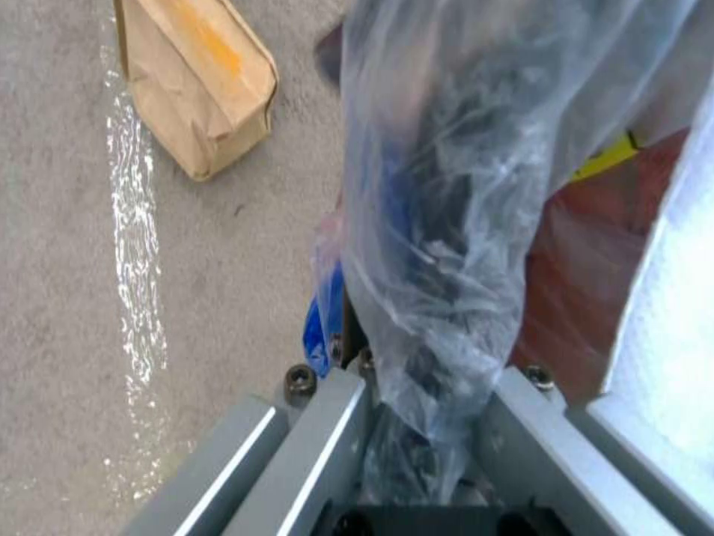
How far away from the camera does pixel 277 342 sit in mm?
440

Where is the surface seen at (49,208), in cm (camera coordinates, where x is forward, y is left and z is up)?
(36.8, 31.1, 4.5)

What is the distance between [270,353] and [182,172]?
0.601 feet

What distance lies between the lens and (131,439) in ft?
1.290

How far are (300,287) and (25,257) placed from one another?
0.276 m

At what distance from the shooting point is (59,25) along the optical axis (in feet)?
1.212

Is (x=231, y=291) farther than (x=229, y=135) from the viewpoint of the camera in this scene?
Yes

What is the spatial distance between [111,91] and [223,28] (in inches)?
5.36

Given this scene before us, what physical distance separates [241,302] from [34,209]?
8.34 inches

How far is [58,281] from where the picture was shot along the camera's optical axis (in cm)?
37.1

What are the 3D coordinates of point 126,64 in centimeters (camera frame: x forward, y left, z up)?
(37.4, 23.7, 15.7)

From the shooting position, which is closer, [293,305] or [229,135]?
[229,135]

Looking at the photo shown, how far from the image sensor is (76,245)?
1.232 ft

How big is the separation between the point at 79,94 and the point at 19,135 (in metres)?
0.061

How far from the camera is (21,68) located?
0.360m

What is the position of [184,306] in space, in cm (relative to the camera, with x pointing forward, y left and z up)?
(40.8, 19.2, -3.2)

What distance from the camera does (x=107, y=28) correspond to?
0.382m

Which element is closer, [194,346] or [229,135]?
[229,135]

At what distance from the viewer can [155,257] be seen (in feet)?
1.307

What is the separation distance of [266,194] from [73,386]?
25.1cm

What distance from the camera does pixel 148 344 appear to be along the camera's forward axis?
397mm
